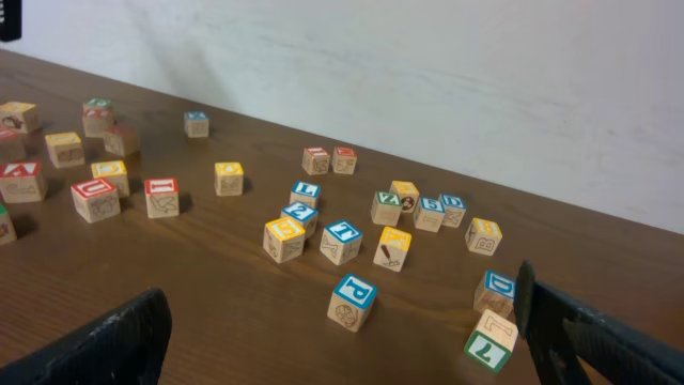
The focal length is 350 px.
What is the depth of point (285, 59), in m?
0.588
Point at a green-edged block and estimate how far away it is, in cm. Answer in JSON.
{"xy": [483, 349], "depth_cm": 28.5}
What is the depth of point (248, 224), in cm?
38.6
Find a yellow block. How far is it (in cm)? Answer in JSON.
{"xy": [395, 239], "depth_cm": 36.1}
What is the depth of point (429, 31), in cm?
52.2
